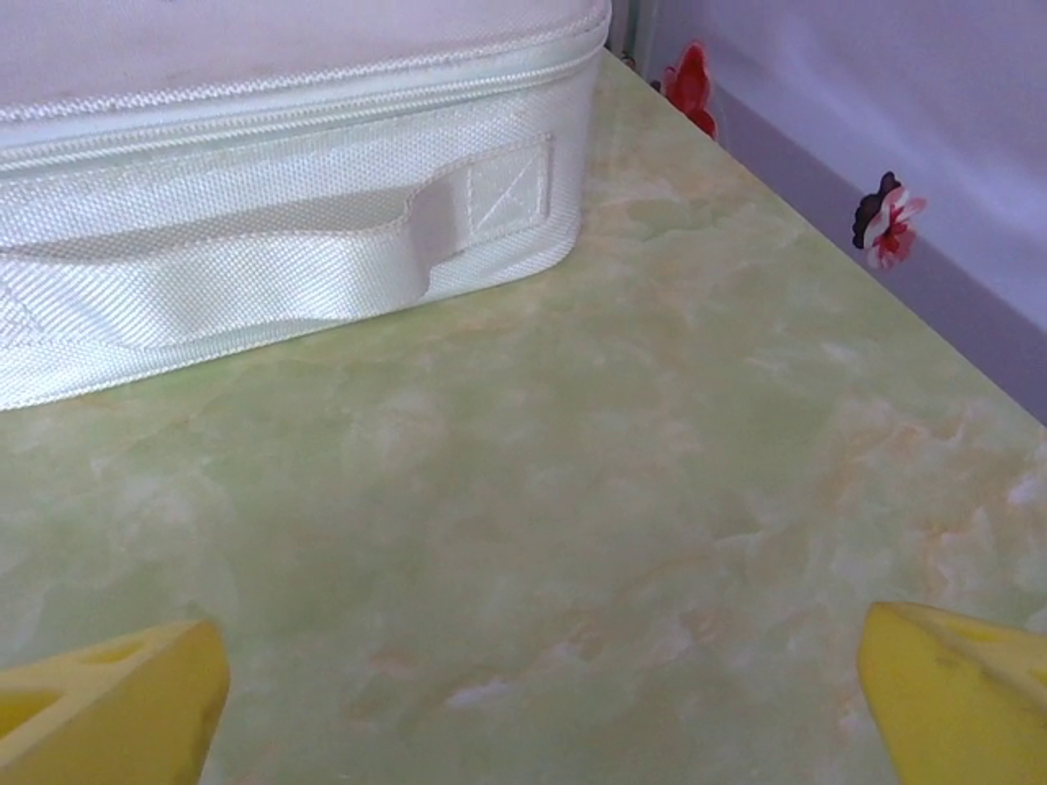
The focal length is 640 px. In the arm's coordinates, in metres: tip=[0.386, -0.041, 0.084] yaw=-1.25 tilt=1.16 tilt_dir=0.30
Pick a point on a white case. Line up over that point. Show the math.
White case: at (247, 182)
Where the gripper would land: (531, 759)
Gap right in the image ≈ -0.077 m
Gap up in the image ≈ 0.125 m
Image right, in the arm's axes = (cos(yaw), sin(yaw)) = (cos(-1.25), sin(-1.25)) = (0.315, -0.949)
Image up, in the arm's axes = (-sin(yaw), cos(yaw)) = (0.949, 0.315)
Move = gap right × image right + gap up × image up = -0.077 × (0.315, -0.949) + 0.125 × (0.949, 0.315) = (0.094, 0.112) m
New position = tip + move = (0.386, -0.041) + (0.094, 0.112) = (0.480, 0.071) m
Distance to move = √(0.094² + 0.112²) = 0.146 m
Already lined up (within 0.02 m)? 0.146 ≥ 0.02, so no
